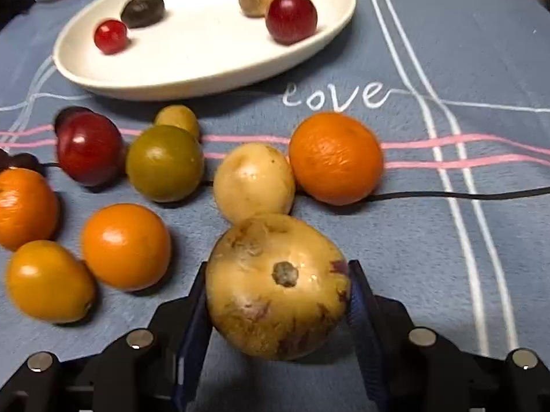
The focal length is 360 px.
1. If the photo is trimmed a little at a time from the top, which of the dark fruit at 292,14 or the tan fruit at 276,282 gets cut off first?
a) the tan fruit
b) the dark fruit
b) the dark fruit
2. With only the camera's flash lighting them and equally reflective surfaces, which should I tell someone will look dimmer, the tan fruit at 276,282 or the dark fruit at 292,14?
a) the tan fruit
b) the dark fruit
b) the dark fruit
